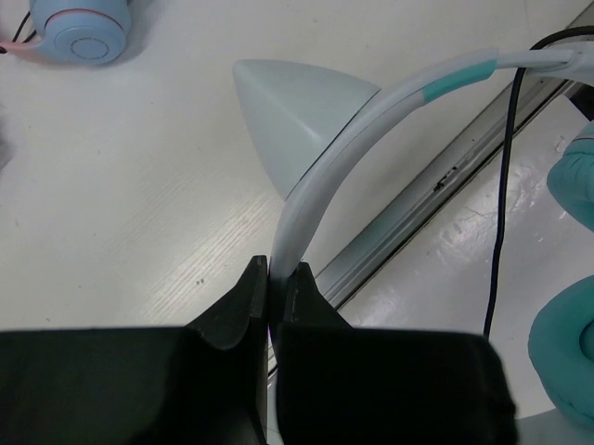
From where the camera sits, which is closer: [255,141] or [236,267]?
[255,141]

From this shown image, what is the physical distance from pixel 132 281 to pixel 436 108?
14.86 inches

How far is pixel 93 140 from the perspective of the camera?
0.39m

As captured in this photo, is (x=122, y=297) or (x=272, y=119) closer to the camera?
(x=272, y=119)

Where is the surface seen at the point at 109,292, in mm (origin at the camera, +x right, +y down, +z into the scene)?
(-203, 72, 393)

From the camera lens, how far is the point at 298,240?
0.12 meters

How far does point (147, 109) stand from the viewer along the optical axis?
1.283 feet

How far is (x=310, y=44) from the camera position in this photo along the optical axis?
389 mm

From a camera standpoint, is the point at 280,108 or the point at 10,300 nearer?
the point at 280,108

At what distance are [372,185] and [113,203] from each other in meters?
0.28

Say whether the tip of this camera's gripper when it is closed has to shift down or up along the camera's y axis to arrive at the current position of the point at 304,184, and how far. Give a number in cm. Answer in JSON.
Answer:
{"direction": "up", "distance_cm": 3.0}

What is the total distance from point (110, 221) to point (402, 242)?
31.6cm

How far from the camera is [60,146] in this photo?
1.287 ft

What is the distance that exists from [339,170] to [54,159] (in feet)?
1.30

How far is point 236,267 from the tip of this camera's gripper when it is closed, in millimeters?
251

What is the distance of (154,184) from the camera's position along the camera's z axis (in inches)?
15.42

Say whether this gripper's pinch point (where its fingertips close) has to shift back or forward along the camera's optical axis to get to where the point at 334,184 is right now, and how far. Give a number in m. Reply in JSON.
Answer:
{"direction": "back", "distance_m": 0.033}

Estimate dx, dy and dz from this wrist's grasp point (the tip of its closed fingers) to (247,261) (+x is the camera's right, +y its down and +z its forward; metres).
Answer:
(-0.047, 0.022, 0.243)

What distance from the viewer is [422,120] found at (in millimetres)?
389

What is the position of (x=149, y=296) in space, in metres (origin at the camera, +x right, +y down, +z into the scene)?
(-0.159, 0.076, 0.393)

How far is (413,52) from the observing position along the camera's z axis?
38.8 centimetres

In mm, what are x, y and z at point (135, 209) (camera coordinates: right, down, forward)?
(-174, -18, 392)

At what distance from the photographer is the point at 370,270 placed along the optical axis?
0.39m

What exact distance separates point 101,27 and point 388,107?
0.34 m

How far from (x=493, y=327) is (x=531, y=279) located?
0.07 metres
